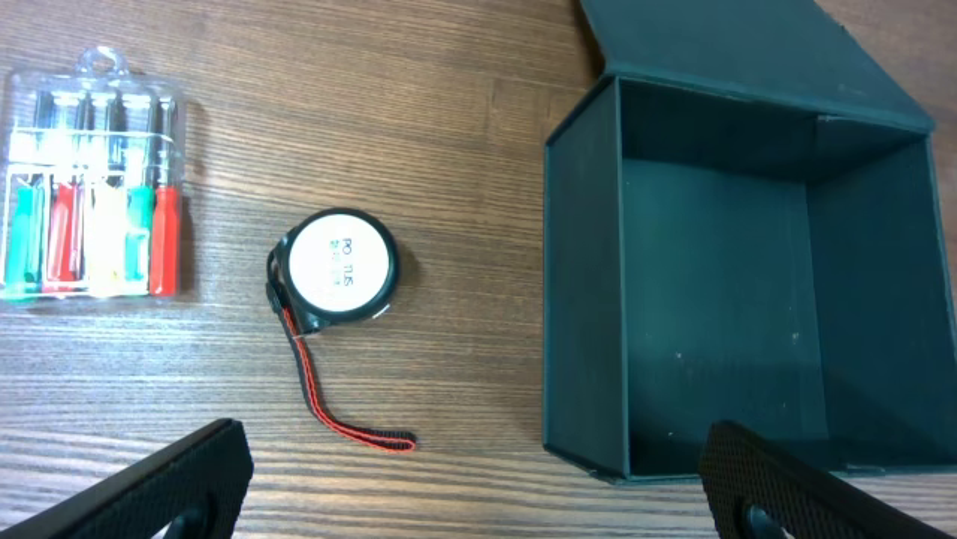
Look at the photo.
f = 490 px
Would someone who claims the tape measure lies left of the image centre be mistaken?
no

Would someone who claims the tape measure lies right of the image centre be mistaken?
yes

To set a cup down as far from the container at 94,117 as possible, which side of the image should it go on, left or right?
right

